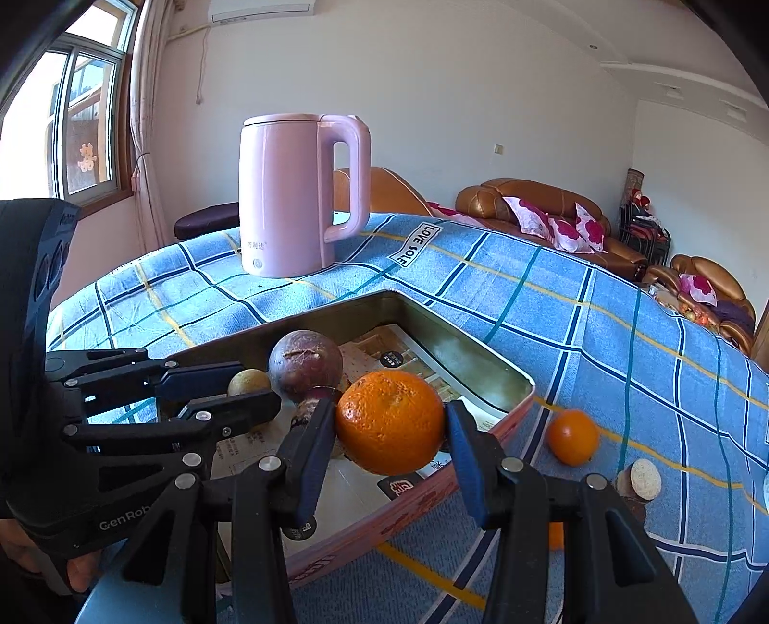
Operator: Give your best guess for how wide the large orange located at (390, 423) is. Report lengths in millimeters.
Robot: 42 mm
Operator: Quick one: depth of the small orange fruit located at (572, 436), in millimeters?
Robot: 152 mm
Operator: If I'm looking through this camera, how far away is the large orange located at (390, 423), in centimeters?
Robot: 10.3 cm
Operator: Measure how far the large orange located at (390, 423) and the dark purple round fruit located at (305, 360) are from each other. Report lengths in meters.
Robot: 0.084 m
